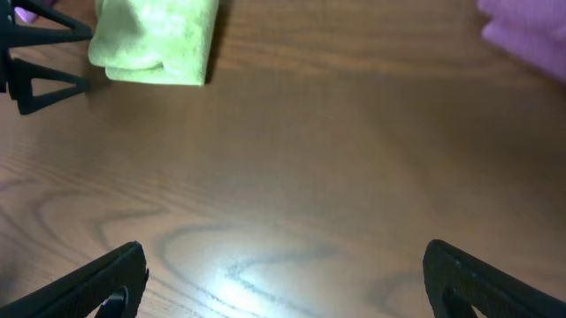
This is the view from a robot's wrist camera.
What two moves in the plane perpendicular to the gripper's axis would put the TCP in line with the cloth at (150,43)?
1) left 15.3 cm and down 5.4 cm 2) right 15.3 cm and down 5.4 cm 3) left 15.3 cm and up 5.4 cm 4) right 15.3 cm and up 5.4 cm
3)
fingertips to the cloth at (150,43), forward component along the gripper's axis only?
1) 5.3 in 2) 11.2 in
2)
